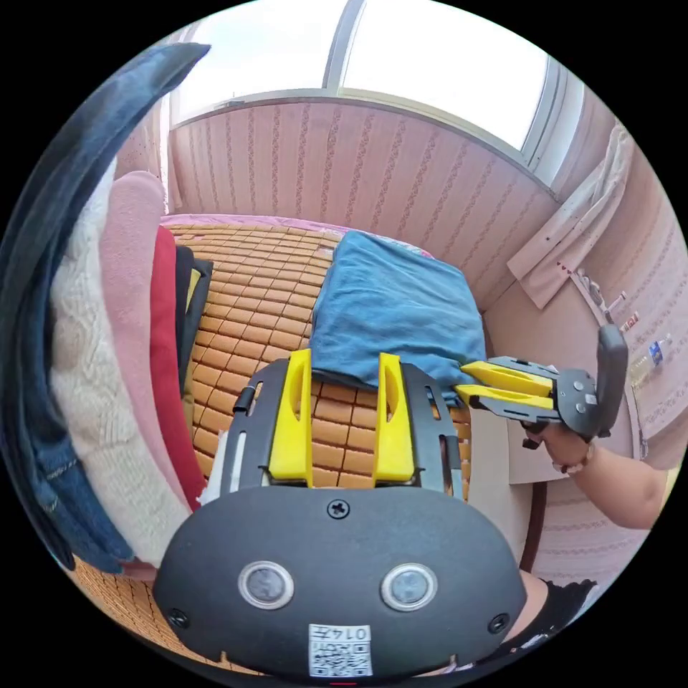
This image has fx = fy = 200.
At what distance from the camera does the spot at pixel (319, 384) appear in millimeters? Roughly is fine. The distance between the lens and the spot at pixel (319, 384) is 225 millimetres.
